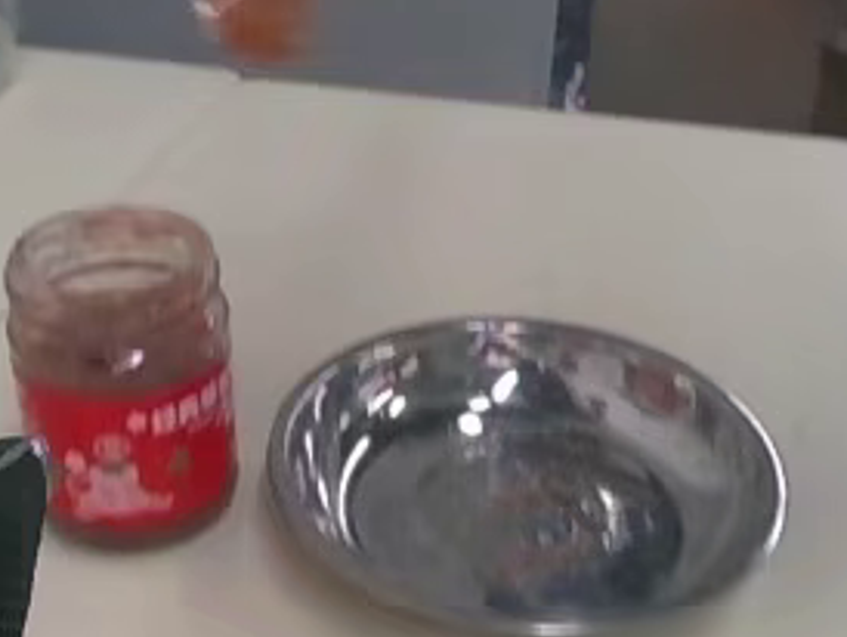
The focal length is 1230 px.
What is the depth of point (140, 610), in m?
0.32
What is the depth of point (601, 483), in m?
0.36
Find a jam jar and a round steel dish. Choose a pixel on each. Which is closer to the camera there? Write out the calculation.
Jam jar: pixel (115, 295), depth ≈ 29.9 cm
Round steel dish: pixel (502, 474), depth ≈ 36.4 cm
Depths: 29.9 < 36.4
Closer: jam jar
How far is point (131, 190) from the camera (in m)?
0.55
